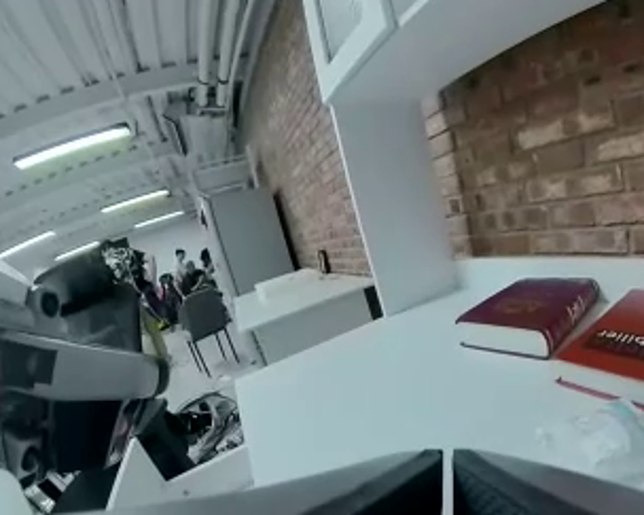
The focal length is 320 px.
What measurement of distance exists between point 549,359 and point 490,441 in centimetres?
16.3

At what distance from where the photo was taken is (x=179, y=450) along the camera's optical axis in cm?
94.4

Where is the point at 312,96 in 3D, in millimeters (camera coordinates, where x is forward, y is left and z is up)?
(1641, 85, 823)

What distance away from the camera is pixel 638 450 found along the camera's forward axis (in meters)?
0.12

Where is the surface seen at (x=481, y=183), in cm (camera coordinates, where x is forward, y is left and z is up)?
(71.9, -38.2, 19.5)

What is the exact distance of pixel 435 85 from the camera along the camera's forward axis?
67.8 centimetres

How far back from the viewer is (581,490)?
45 mm

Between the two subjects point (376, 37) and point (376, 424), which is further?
point (376, 37)

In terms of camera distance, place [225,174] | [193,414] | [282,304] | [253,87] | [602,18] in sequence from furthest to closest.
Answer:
[225,174] → [253,87] → [193,414] → [282,304] → [602,18]

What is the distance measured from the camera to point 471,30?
0.43 meters

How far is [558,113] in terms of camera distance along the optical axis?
0.48 meters

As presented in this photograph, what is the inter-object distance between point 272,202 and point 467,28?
8.153 ft

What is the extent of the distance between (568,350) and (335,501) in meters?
0.34

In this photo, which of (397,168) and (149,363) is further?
(397,168)

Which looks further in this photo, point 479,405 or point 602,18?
point 602,18

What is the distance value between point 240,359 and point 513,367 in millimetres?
3460

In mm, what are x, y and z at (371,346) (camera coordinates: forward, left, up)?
(592, -88, -168)

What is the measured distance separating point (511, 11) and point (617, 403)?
552mm

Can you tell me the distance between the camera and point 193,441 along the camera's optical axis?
188.3cm

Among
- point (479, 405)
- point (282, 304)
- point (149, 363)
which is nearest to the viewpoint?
point (149, 363)

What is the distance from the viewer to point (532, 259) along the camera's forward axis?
1.789 feet

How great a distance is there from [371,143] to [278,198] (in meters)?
2.27

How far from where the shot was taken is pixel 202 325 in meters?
3.17
